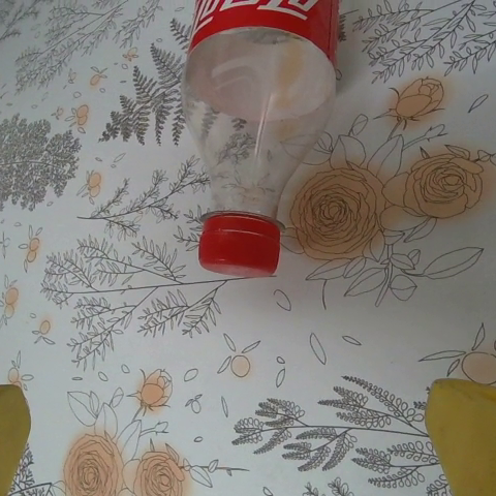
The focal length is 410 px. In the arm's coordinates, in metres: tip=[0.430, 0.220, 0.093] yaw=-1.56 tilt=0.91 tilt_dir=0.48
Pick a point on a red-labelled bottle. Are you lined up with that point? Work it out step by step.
Red-labelled bottle: at (258, 82)
Going straight down, the gripper lands at: (323, 395)
Gap right in the picture ≈ 0.002 m
Gap up in the picture ≈ 0.111 m
Picture right, in the arm's axes = (cos(yaw), sin(yaw)) = (cos(-1.56), sin(-1.56)) = (0.011, -1.000)
Picture up, in the arm's axes = (-sin(yaw), cos(yaw)) = (1.000, 0.011)
Move = gap right × picture right + gap up × picture up = 0.002 × (0.011, -1.000) + 0.111 × (1.000, 0.011) = (0.111, -0.001) m
Goal = tip + move = (0.430, 0.220) + (0.111, -0.001) = (0.541, 0.219) m
Length of the move = √(0.111² + (-0.001)²) = 0.111 m
Lined up (within 0.02 m)? 0.111 ≥ 0.02, so no
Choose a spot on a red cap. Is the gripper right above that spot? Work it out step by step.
Red cap: at (238, 245)
Going straight down, the gripper lands at: (323, 395)
Gap right in the picture ≈ -0.011 m
Gap up in the picture ≈ 0.050 m
Picture right, in the arm's axes = (cos(yaw), sin(yaw)) = (cos(-1.56), sin(-1.56)) = (0.011, -1.000)
Picture up, in the arm's axes = (-sin(yaw), cos(yaw)) = (1.000, 0.011)
Move = gap right × picture right + gap up × picture up = -0.011 × (0.011, -1.000) + 0.050 × (1.000, 0.011) = (0.050, 0.012) m
Goal = tip + move = (0.430, 0.220) + (0.050, 0.012) = (0.480, 0.232) m
Length of the move = √(0.050² + 0.012²) = 0.051 m
Lined up (within 0.02 m)? 0.051 ≥ 0.02, so no
